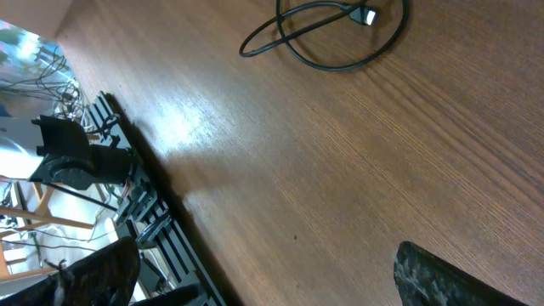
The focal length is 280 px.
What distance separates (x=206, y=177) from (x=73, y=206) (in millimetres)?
2216

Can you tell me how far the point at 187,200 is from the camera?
44.2cm

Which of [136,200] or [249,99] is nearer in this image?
[249,99]

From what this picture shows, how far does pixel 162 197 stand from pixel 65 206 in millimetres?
2264

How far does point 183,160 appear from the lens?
458 millimetres

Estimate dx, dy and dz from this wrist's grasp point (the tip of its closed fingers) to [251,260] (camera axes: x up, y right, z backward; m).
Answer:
(-0.111, -0.025, -0.277)

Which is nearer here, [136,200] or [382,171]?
[382,171]

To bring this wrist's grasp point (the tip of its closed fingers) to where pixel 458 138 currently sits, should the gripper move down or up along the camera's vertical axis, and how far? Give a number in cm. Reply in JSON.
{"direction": "up", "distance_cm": 4.9}

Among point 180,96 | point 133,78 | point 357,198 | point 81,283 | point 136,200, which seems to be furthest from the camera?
point 133,78

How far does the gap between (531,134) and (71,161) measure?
0.51 metres

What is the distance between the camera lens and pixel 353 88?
33.6 centimetres

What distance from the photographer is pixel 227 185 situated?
40.7cm

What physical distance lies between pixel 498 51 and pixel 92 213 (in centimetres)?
233.1

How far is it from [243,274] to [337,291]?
0.13 metres

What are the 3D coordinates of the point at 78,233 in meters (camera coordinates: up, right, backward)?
(-0.599, -1.418, -2.029)

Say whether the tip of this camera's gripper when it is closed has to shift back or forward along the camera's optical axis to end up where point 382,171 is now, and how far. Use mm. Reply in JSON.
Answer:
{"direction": "forward", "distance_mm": 213}

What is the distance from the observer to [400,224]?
0.29 metres

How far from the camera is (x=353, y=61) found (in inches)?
13.44

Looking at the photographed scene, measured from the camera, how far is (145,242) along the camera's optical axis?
438mm

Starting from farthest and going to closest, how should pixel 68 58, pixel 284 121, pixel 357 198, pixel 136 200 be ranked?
pixel 68 58 > pixel 136 200 > pixel 284 121 > pixel 357 198

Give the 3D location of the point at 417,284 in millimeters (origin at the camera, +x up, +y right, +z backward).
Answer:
(-39, 44, -81)

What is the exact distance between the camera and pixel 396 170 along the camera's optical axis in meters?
0.30

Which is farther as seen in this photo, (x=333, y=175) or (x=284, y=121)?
(x=284, y=121)

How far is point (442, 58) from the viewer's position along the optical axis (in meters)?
0.29

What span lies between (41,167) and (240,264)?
0.926ft

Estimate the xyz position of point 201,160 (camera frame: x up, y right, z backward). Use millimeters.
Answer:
(-12, -107, -438)

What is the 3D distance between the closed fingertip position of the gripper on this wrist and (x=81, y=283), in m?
0.05
